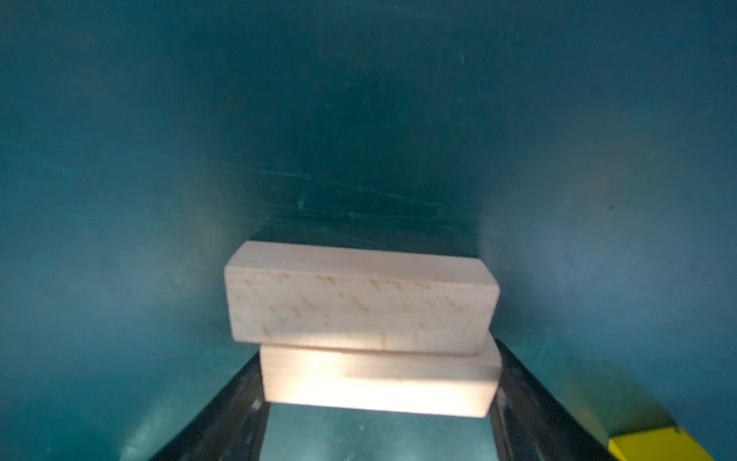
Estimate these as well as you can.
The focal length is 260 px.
Question: How long is the plank at <316, 296>, measured along its longest visible side? Write numbers in words.
Answer: seven centimetres

Question: What's the distance from my viewpoint to the plank at <316, 296>? Write numbers in words.
Answer: seven centimetres

